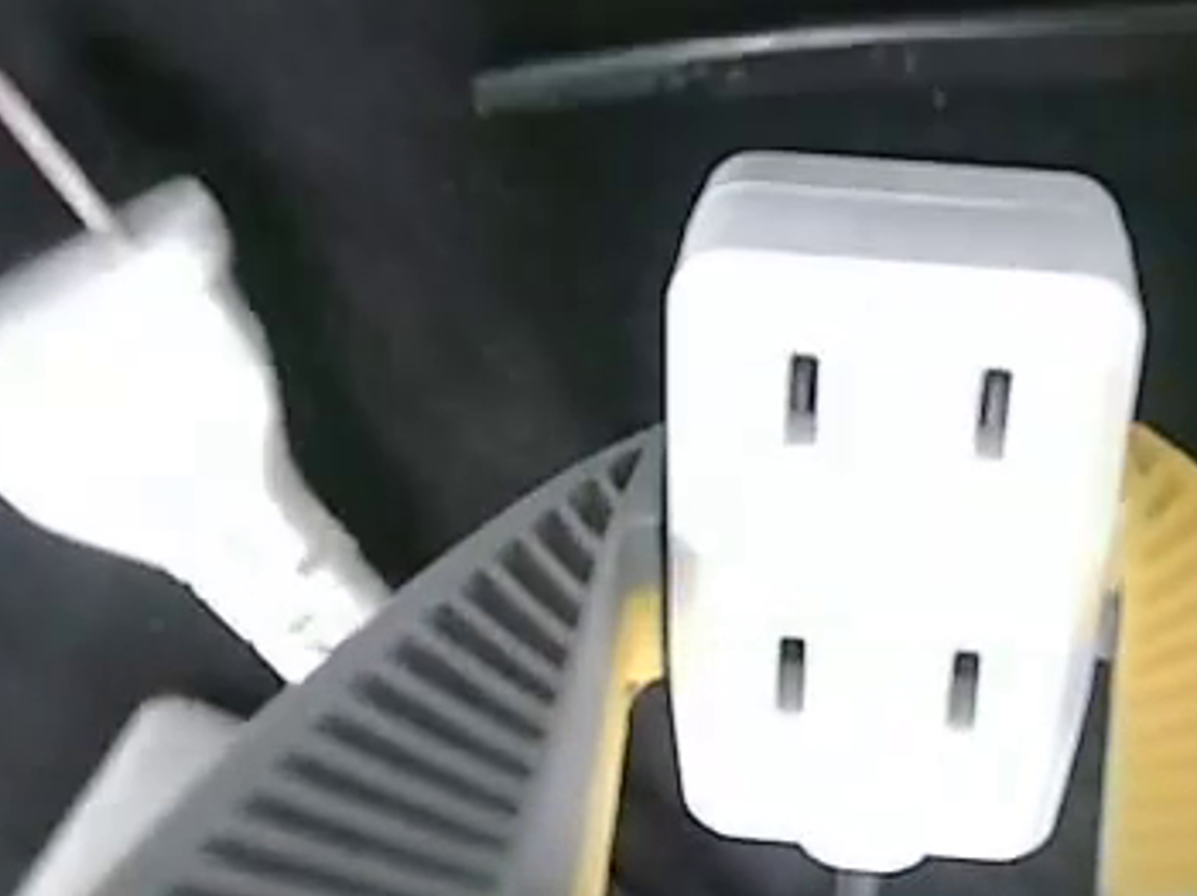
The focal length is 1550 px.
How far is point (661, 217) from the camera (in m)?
0.106
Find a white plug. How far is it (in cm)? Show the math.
Pixel: (104, 384)
Opposite edges: (60, 530), (228, 240)
Size in the image = sqrt((228 - 60)^2 + (530 - 240)^2) = 335 px
True size: about 2.4 cm
Distance from the camera = focal length * true size / size in the image = 1550 * 2.4 / 335 = 11.1 cm
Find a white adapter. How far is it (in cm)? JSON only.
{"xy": [901, 340], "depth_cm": 8.7}
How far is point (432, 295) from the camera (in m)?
0.109
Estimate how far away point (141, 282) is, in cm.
10.1
